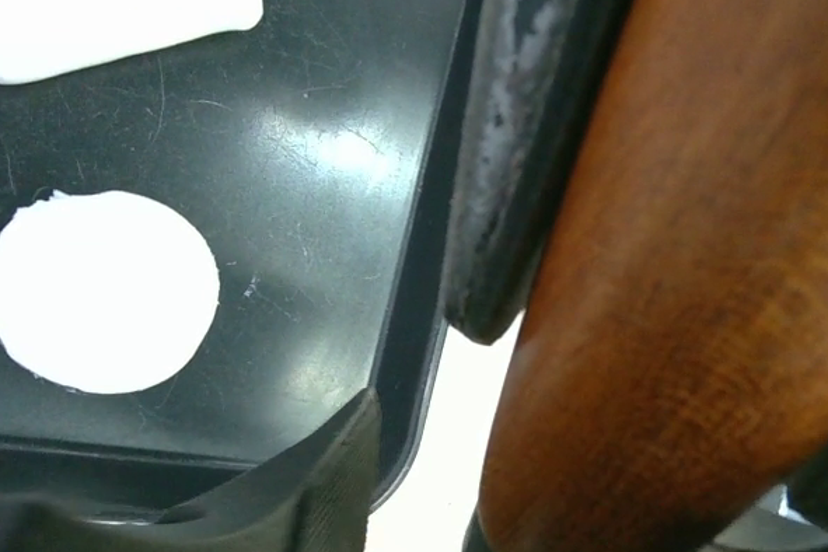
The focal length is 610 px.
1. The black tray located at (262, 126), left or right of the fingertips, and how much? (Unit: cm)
left 7.4 cm
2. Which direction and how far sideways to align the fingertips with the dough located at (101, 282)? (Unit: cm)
left 11.7 cm
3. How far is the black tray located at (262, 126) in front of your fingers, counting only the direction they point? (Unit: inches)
about 4.3 in
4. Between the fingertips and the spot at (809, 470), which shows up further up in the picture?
the fingertips
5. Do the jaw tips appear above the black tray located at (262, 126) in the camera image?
no
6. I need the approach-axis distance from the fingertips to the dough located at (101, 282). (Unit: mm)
about 51 mm
